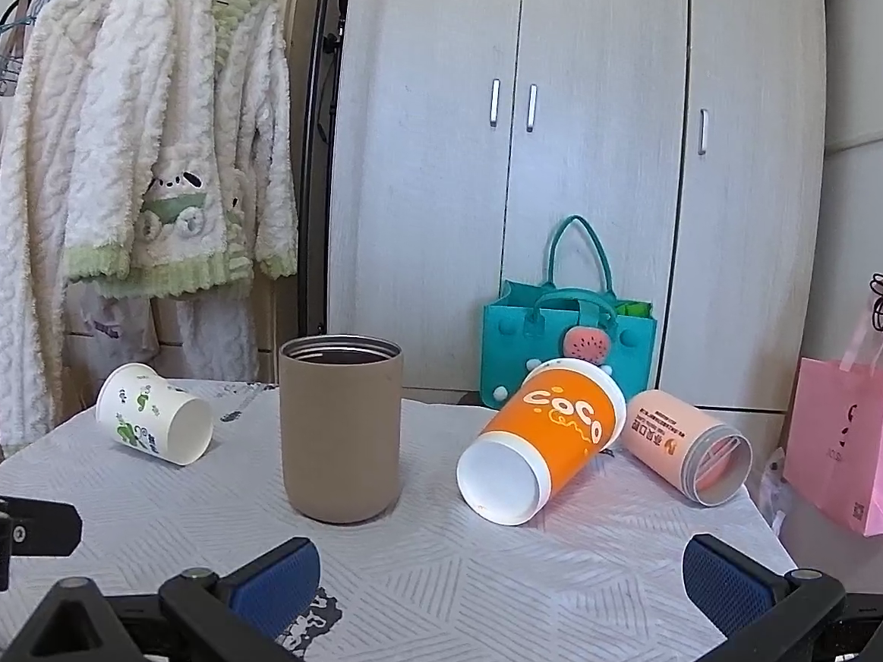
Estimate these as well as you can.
Filling the blank in 'the pink cup near 689,445 is to the ___ of the orange cup near 544,439', which word makes it true, right or left?
Answer: Right.
With two side-by-side cameras at this spot, which would have the smaller pixel offset between views: the tan tumbler near 342,428 or the wardrobe near 569,151?
Answer: The wardrobe.
After a 90-degree clockwise rotation of the image, is the pink cup near 689,445 positioned above or below the orange cup near 544,439?
Answer: Below.
Moving the pink bag near 850,447 which way, left or right, would make it less off-centre in the picture?
Answer: Left.
To centre the pink bag near 850,447 by extending the frame, which side should I extend, right or left?
Answer: Right.
